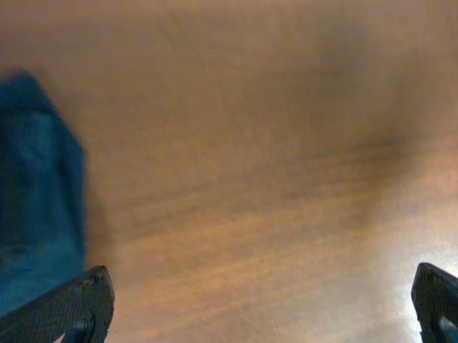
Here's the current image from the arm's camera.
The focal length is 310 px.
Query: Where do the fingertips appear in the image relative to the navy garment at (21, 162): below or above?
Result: below
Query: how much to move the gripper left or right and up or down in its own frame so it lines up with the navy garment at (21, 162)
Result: 23.1 cm to the left; 4.8 cm down
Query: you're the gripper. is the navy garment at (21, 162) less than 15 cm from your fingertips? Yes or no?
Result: no
